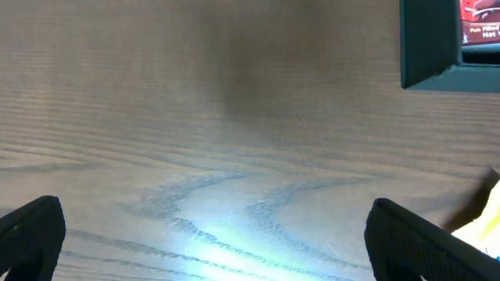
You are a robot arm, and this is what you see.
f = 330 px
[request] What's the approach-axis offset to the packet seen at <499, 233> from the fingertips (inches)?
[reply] The approach-axis offset between the TCP and the packet seen at <499, 233> is 4.2 in.
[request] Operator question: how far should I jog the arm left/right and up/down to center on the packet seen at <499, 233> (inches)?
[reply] Along its own axes, the gripper should go toward the packet seen at <499, 233> by 8.6 in to the right and 5.1 in down.
